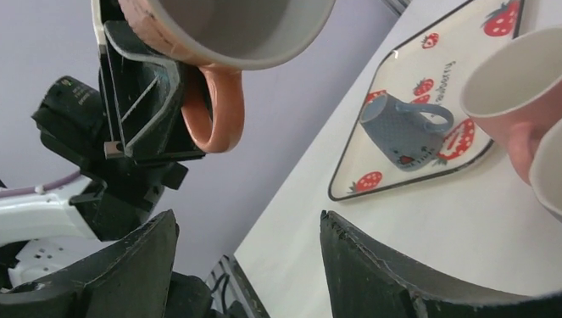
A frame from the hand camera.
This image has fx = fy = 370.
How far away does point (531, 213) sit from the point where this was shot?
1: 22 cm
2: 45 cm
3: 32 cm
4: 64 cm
3
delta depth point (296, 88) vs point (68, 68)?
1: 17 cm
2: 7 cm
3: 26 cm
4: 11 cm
1
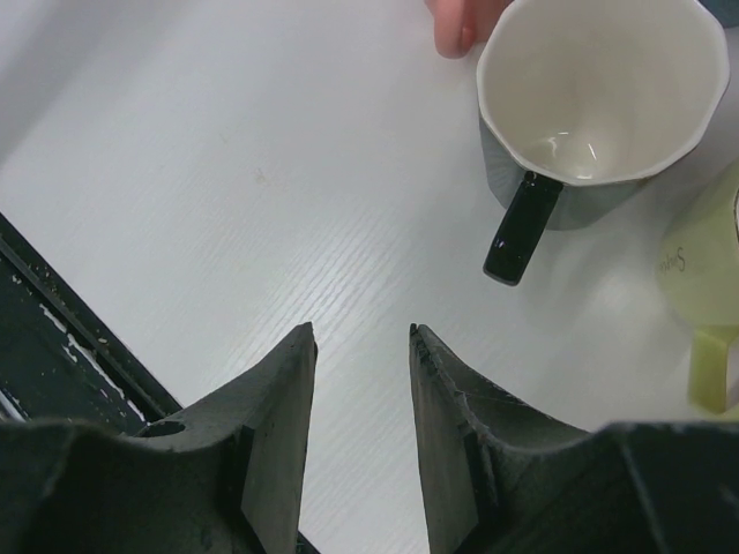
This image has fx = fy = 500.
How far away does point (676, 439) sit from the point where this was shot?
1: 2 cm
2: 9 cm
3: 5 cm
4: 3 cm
4
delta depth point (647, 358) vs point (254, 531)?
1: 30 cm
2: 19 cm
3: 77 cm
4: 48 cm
2
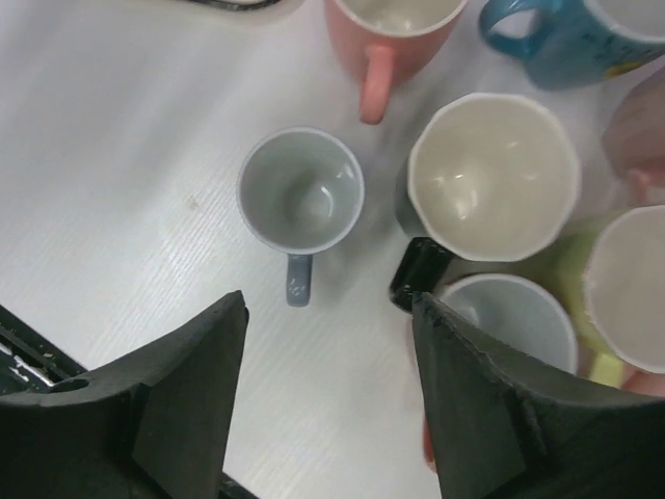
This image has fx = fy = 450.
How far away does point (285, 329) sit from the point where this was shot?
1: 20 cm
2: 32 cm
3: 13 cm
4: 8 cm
2
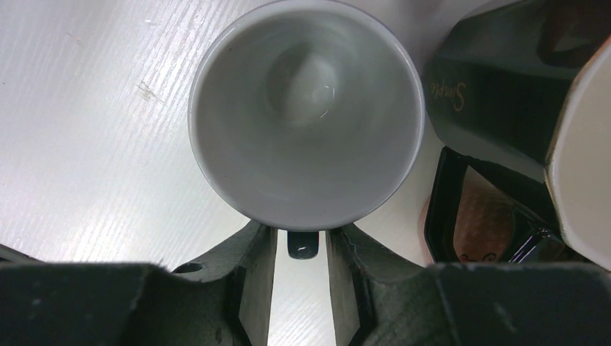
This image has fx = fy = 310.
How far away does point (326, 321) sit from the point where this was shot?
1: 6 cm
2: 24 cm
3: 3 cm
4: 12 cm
2
